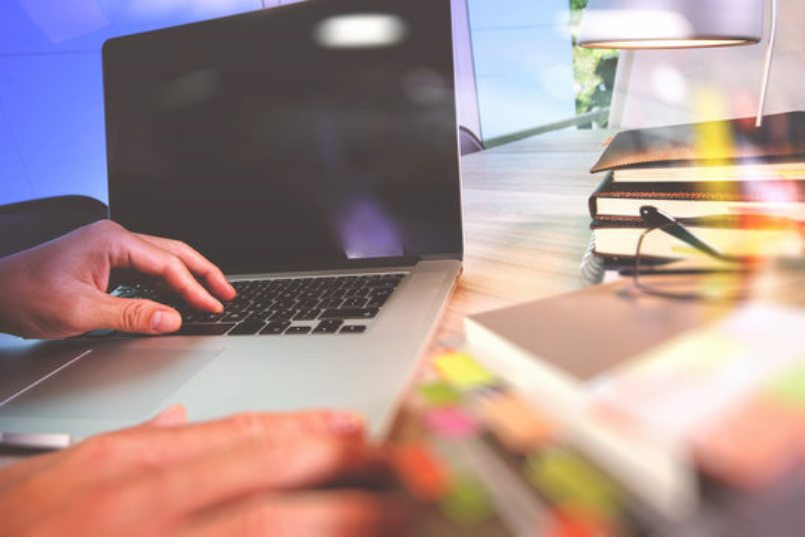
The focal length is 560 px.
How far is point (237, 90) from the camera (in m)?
0.669
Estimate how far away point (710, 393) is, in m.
0.214
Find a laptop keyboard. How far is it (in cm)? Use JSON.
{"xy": [286, 306], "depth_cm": 54.1}
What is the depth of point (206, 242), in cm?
71.1
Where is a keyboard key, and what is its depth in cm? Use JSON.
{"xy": [349, 313], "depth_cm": 49.4}
